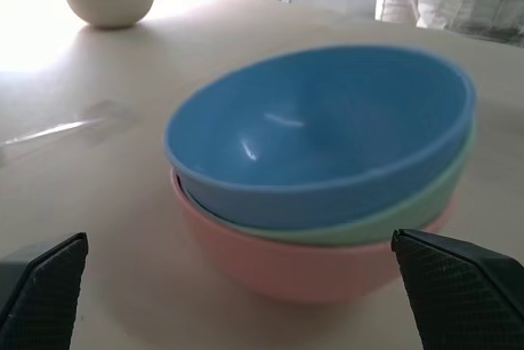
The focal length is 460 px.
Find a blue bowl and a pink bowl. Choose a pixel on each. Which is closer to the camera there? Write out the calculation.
Blue bowl: at (309, 138), depth ≈ 26.5 cm
Pink bowl: at (303, 273), depth ≈ 17.6 cm
Compare the depths: 17.6 < 26.5
Closer to the camera: pink bowl
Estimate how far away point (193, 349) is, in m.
0.201
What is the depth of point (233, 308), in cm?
22.0
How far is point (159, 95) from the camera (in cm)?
44.0
